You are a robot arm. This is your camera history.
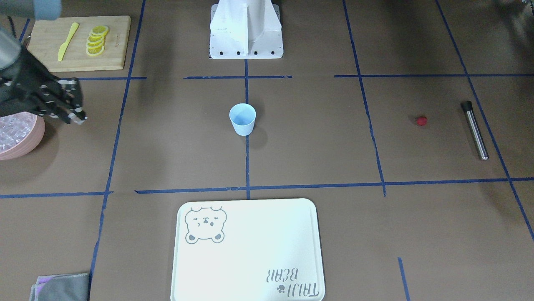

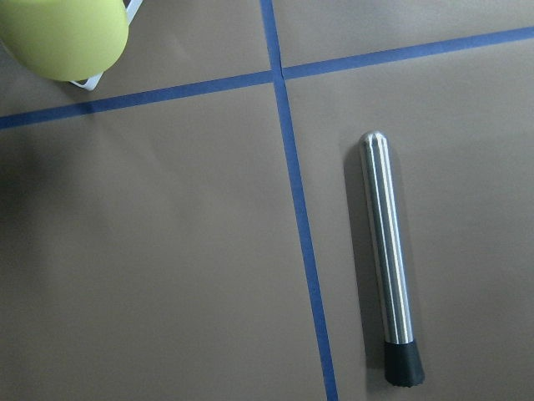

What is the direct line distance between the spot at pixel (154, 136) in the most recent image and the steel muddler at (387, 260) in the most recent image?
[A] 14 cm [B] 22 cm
B
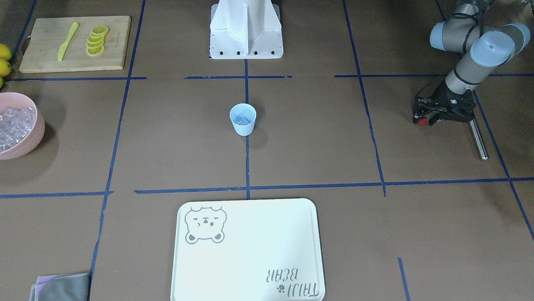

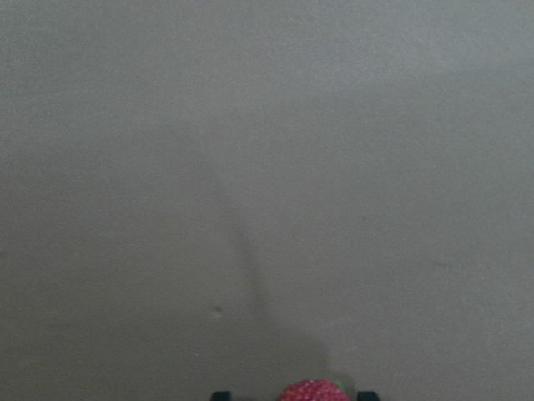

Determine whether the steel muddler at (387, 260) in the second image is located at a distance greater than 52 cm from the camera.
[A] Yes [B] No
B
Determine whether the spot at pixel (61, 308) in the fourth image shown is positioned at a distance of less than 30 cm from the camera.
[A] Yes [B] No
A
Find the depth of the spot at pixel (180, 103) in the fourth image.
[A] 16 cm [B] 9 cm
A
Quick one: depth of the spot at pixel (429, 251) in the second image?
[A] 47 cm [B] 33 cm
B
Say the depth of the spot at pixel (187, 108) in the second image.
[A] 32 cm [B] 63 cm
A
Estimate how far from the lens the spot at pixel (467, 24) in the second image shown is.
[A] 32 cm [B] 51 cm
A
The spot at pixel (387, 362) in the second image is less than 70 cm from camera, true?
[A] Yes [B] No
A
